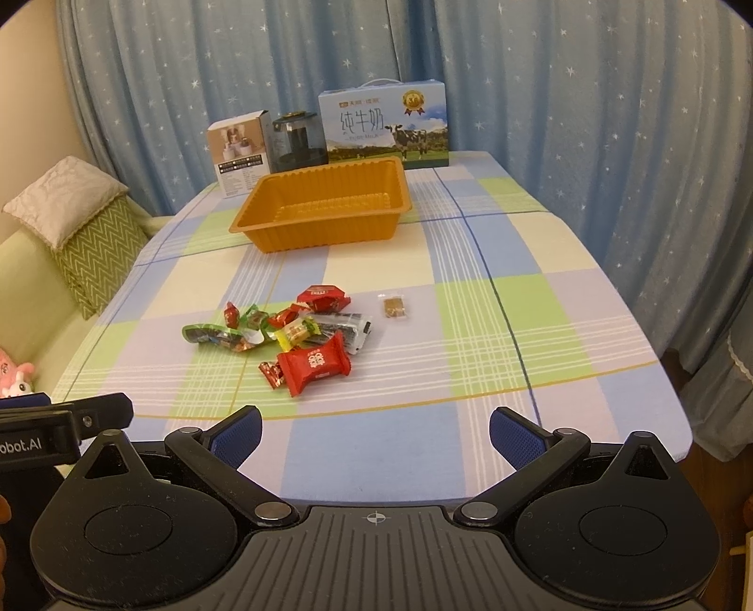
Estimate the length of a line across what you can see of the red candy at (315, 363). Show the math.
Physical size ≈ 6.5 cm
Edge pixels: (284, 376), (346, 352)
Apparent size = √((346 − 284)² + (376 − 352)²) = 66 px
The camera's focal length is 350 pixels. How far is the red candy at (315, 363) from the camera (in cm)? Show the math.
Depth = focal length × physical size / apparent size = 350 × 6.5 / 66 = 34.5 cm
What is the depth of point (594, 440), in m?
0.254
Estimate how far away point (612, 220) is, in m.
0.927
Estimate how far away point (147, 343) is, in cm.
42.0
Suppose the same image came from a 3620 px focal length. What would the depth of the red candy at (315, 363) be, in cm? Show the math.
Depth = focal length × physical size / apparent size = 3620 × 6.5 / 66 = 356.5 cm
